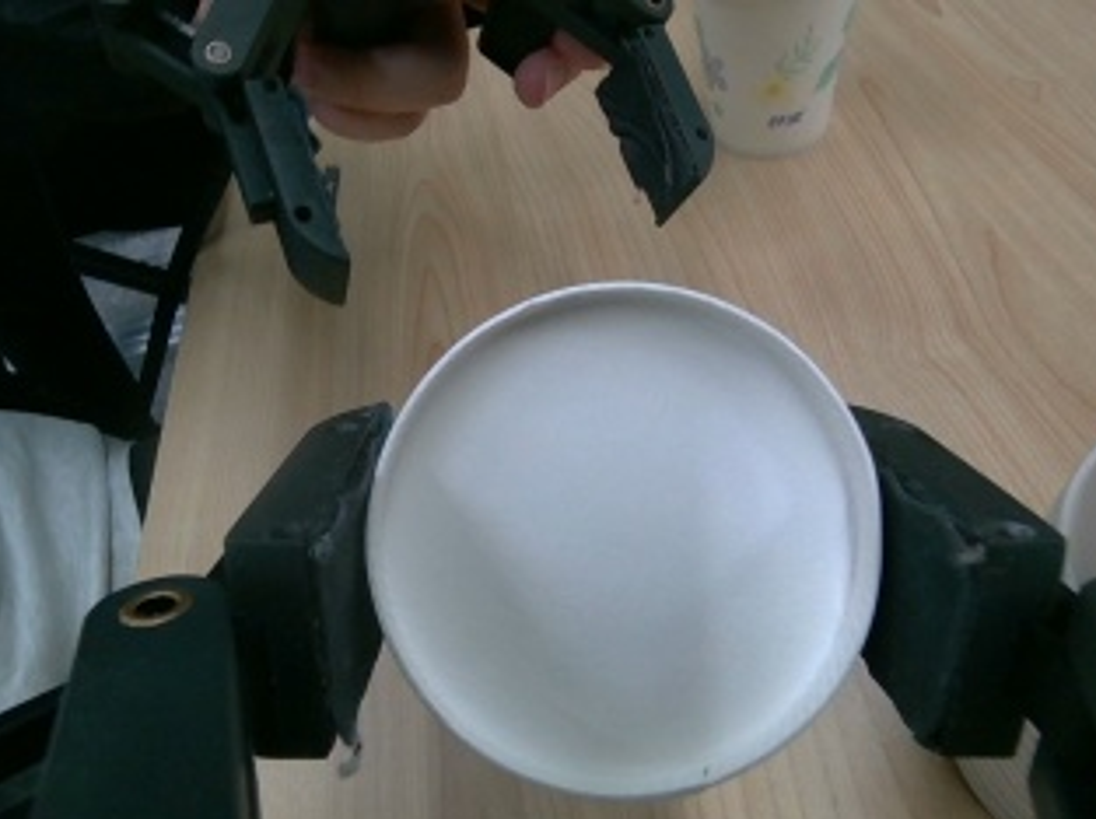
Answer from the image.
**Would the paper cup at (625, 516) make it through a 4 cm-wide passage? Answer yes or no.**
no

